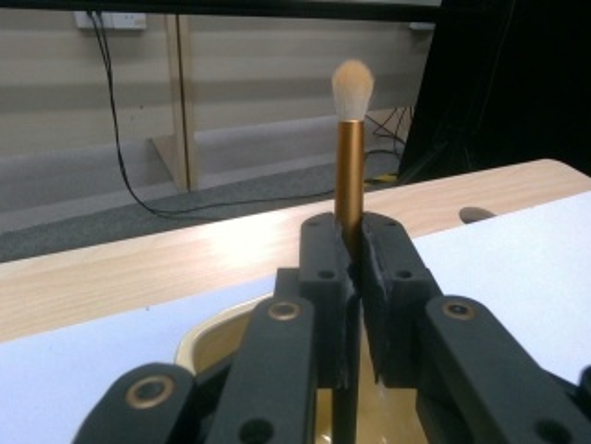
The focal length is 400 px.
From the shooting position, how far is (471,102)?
1339mm

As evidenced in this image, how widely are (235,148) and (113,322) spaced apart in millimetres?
1461

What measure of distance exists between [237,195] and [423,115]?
2.453 feet

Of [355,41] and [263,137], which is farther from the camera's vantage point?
[263,137]

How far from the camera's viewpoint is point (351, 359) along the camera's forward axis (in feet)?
0.311

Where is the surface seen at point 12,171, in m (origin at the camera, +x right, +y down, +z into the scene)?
(-0.997, -0.179, 1.440)

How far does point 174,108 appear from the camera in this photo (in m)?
1.305

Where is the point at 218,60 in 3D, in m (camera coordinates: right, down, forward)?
(-0.247, -0.523, 1.302)

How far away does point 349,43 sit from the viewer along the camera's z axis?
4.861 ft

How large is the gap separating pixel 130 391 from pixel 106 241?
1.370 m

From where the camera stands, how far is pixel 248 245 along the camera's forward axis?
1.188 ft

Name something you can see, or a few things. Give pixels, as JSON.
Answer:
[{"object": "brush", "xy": [348, 147]}]

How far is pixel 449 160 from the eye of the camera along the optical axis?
4.827ft

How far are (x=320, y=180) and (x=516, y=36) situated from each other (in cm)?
87.2

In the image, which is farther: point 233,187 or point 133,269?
point 233,187

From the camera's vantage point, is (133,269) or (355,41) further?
(355,41)

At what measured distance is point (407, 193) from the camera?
462mm

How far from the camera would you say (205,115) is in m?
1.395
